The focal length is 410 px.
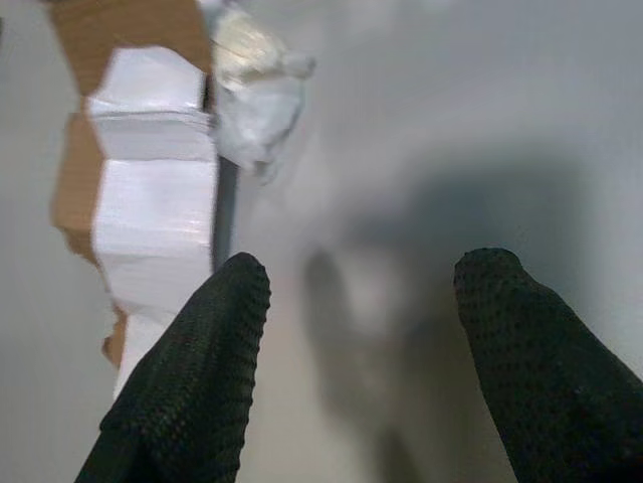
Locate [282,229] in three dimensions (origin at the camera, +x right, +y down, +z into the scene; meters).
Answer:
(-0.018, -0.004, 0.172)

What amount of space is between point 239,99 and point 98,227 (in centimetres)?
8.5

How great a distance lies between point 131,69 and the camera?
0.567ft

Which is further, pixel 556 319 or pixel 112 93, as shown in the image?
pixel 112 93

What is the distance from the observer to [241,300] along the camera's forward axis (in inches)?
3.11

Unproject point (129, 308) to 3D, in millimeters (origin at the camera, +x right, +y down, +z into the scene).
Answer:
(-100, 35, 208)

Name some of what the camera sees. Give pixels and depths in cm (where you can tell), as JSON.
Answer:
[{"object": "crumpled wrapper", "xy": [255, 92]}, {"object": "white paper", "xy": [151, 190], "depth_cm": 18.2}]

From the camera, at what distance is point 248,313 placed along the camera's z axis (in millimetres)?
81

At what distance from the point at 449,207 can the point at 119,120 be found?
0.136m

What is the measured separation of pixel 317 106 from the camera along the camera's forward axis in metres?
0.166

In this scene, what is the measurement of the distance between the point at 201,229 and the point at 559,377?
148 mm

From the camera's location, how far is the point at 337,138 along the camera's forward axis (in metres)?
0.159

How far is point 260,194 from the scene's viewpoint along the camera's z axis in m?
0.183

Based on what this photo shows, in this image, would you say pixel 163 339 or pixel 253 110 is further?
pixel 253 110

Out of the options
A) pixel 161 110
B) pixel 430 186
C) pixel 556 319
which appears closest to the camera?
pixel 556 319

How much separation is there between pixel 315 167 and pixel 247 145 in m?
0.035

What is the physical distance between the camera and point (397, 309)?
134mm

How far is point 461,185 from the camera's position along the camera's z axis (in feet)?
0.408
